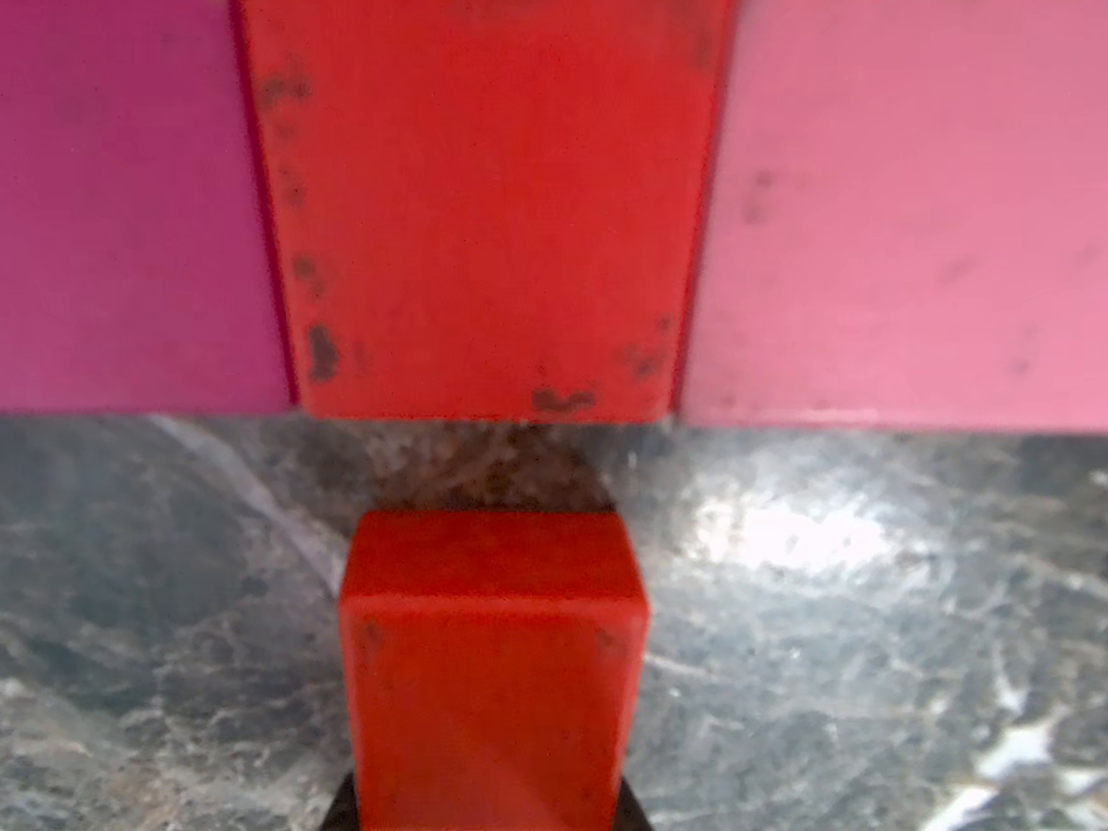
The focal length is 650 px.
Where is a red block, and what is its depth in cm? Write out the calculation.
Pixel: (484, 35)
Edges: (264, 151), (709, 151)
Size in the image = 709 - 264 = 445 px
True size ≈ 2.9 cm
Depth = focal length × true size / size in the image = 650 × 2.9 / 445 = 4.2 cm
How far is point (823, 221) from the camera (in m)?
0.04
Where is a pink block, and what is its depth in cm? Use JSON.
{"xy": [1067, 190], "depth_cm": 4.2}
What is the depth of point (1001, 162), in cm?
4.1
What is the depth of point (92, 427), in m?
0.07
